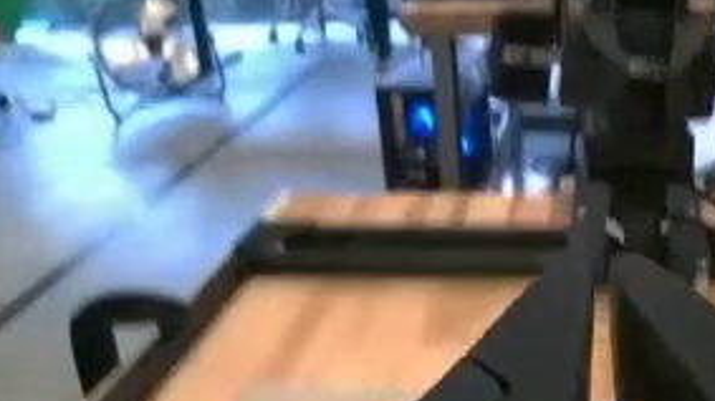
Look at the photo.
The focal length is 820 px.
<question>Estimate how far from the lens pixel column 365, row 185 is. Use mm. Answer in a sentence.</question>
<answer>The distance from the camera to pixel column 365, row 185 is 3139 mm.</answer>
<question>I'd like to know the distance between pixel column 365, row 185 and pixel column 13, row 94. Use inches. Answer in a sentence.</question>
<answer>Pixel column 13, row 94 lies at a distance from pixel column 365, row 185 of about 90.3 in.</answer>
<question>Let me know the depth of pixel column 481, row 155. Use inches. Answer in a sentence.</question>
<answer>The camera sees pixel column 481, row 155 at a depth of 93.9 in.</answer>
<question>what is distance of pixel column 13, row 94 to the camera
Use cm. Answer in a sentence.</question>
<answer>The z-distance from the camera to pixel column 13, row 94 is 455.2 cm.</answer>
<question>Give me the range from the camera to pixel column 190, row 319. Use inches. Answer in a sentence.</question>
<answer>Relative to the camera, pixel column 190, row 319 sits at a depth of 27.9 in.</answer>
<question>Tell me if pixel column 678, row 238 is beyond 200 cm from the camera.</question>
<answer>no</answer>
